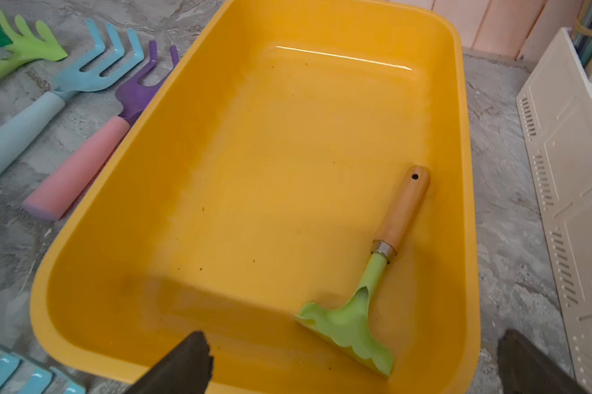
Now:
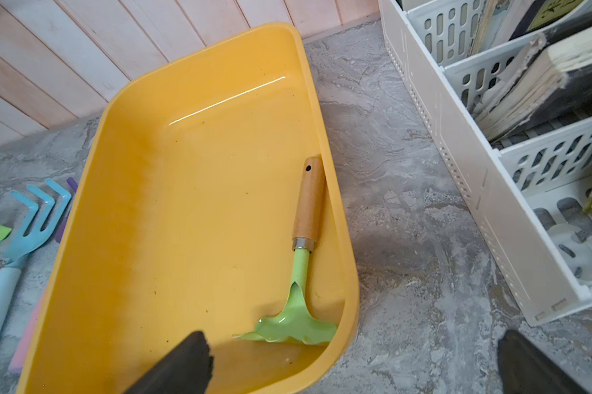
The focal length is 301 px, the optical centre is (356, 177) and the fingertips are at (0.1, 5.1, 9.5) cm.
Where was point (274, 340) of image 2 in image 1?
[321, 335]
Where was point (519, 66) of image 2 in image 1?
out of view
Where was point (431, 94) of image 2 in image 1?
[583, 180]
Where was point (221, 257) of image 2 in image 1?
[286, 214]
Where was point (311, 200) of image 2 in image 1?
[409, 211]
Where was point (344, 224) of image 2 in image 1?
[468, 268]
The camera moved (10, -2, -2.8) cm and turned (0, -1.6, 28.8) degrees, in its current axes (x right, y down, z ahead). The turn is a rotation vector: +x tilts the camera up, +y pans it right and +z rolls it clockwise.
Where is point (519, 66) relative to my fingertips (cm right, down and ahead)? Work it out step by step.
Match in image 1: out of view, so can't triangulate
Depth ≈ 17.4 cm
Right of the camera ≈ 9.4 cm
Down from the camera ≈ -6.0 cm
From the fingertips = (right, down, depth) - fingertips = (9.4, -6.0, 17.4) - (0.1, 5.1, 9.5) = (9.3, -11.1, 7.9) cm
Between the fingers? no
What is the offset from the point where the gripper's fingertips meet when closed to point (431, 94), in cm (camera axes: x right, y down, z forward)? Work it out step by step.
Match in image 1: (583, 180)
Lens distortion: small
Without the rotation = (583, 180) rotated by (0, 1.6, -28.8) degrees = (569, 66)
Disparity in x = 569 - 431 = 138 px
Pixels from centre = 569 - 356 = 213 px
Depth = (focal length · move right - pixels from centre · move ahead) / disparity = (301 · 10 - 213 · (-2.8)) / 138 = (3010 - (-596.4)) / 138 = 3606.4 / 138 = 26.1 cm
Right of the camera ≈ 6.6 cm
Down from the camera ≈ -6.8 cm
From the fingertips = (right, down, depth) - fingertips = (6.6, -6.8, 26.1) - (0.1, 5.1, 9.5) = (6.5, -11.9, 16.6) cm
Between the fingers? no
